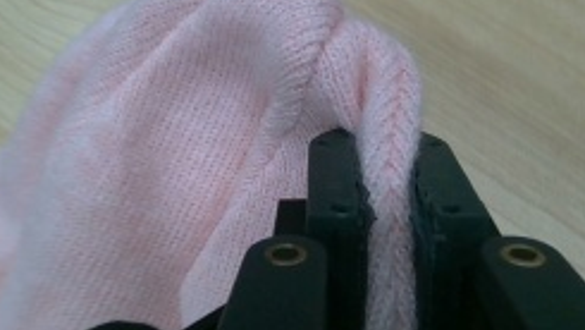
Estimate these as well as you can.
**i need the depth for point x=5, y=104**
19.2 cm.

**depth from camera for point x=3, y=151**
18.0 cm.

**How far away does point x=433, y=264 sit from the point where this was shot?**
7.6 cm.

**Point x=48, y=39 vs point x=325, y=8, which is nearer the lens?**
Point x=325, y=8.

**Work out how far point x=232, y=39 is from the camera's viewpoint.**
12.4 cm.

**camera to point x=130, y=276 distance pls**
13.8 cm.

